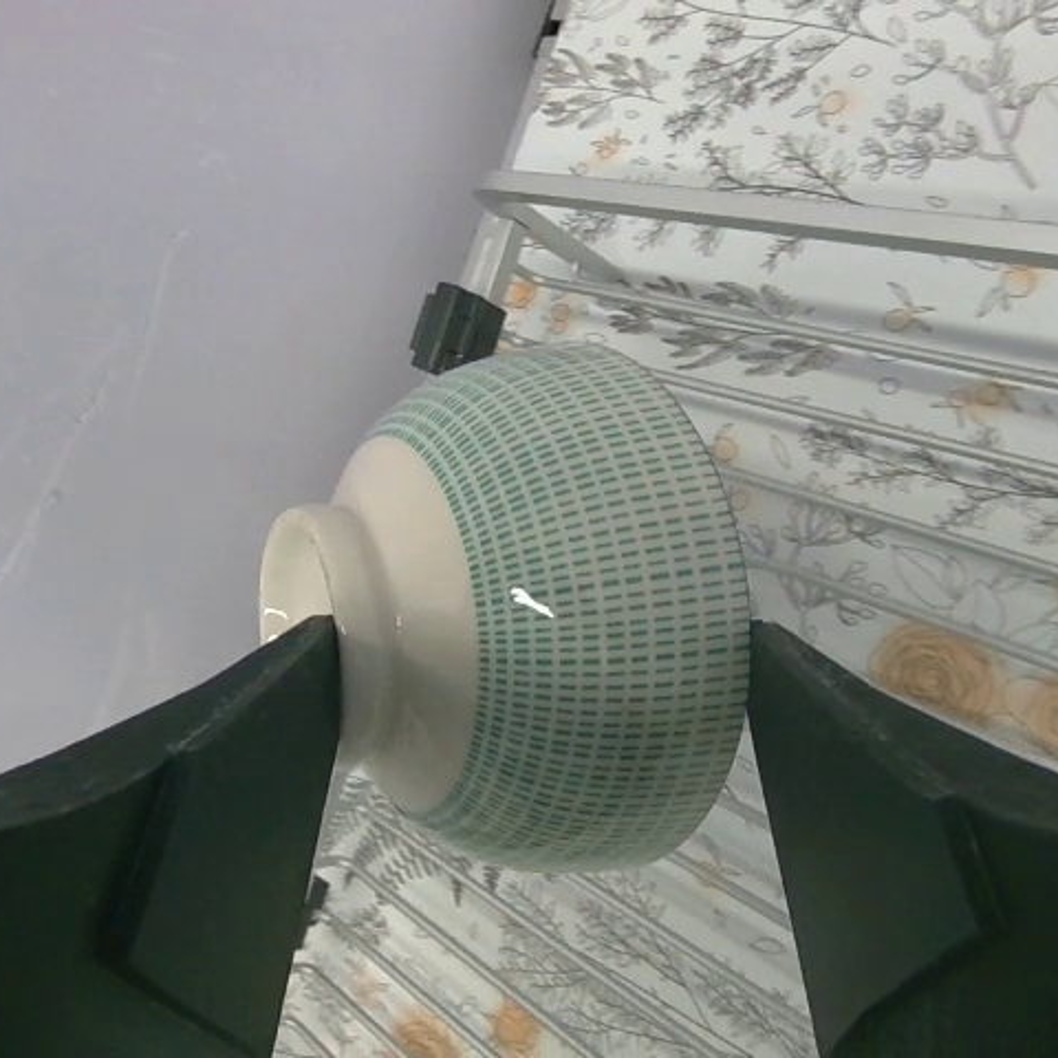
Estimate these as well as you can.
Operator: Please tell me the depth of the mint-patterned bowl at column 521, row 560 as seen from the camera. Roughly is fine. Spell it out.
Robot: One hundred thirty-five millimetres.
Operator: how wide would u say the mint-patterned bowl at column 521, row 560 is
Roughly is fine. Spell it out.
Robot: Seventy-four millimetres.
